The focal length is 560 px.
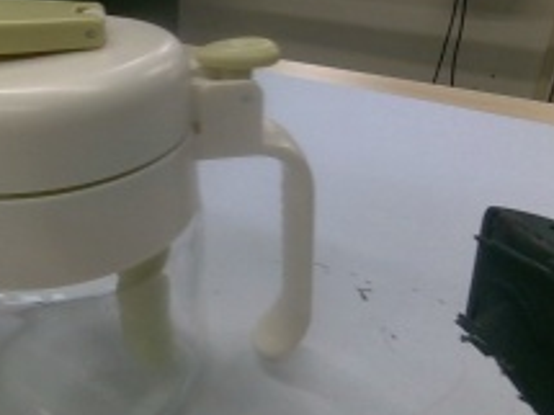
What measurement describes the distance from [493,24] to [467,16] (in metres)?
0.058

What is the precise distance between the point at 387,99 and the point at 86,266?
1.103 feet

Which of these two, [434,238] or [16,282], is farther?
[434,238]

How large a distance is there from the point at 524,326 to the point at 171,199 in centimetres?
7.9

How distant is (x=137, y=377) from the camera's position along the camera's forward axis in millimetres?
191

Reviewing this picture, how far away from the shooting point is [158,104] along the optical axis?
0.123 metres

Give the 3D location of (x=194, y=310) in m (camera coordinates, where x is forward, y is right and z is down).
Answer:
(0.222, -0.033, 0.041)

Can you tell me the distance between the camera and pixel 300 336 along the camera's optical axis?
0.642 feet

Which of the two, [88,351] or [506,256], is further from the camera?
[88,351]

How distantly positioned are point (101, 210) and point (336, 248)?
158 millimetres

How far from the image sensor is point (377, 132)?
0.370 m

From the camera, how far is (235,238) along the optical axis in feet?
0.868

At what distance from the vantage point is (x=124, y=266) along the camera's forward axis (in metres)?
0.129

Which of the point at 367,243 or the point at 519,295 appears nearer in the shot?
the point at 519,295

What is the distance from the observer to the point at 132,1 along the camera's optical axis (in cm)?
114.9

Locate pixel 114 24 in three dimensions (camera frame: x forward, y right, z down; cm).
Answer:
(14.5, -4.4, -4.9)

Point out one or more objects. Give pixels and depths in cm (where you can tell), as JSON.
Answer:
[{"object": "pale stem", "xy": [148, 318]}, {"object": "jar", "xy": [73, 369], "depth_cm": 19.1}, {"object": "handle", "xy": [287, 248], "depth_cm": 17.6}]

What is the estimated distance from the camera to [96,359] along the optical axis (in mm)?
197
